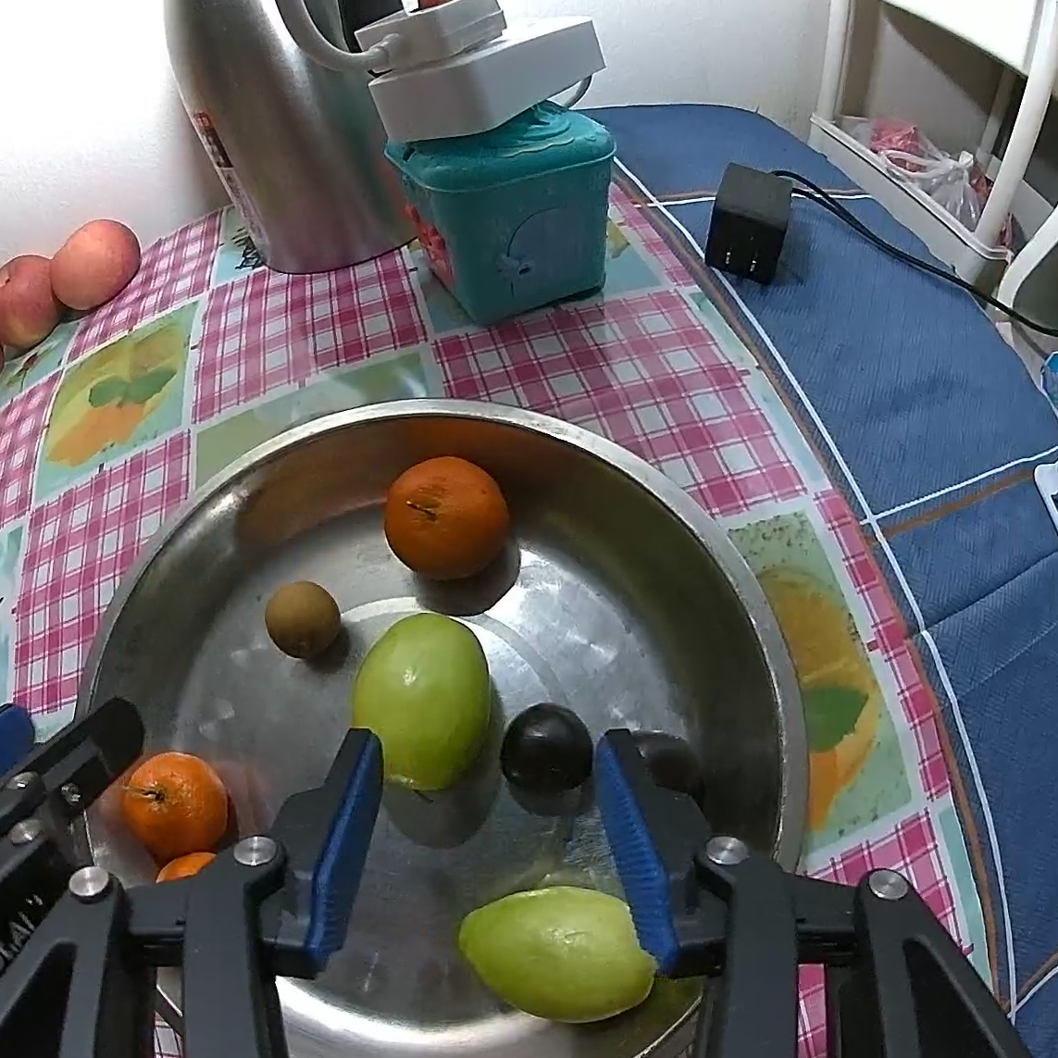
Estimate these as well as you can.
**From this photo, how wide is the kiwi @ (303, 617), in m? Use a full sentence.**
The physical width of the kiwi @ (303, 617) comes out to 0.025 m.

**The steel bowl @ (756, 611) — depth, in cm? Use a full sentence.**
The camera sees the steel bowl @ (756, 611) at a depth of 14.4 cm.

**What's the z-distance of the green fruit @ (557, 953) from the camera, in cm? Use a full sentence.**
The range from the camera to the green fruit @ (557, 953) is 11.9 cm.

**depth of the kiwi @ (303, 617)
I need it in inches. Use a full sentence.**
In camera coordinates, the kiwi @ (303, 617) has a depth of 7.0 in.

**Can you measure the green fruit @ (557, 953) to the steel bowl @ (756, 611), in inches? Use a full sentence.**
distance from the green fruit @ (557, 953) to the steel bowl @ (756, 611) is roughly 4.1 in

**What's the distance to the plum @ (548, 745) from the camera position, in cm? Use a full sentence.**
Measured from the camera, the plum @ (548, 745) is 15.1 cm away.

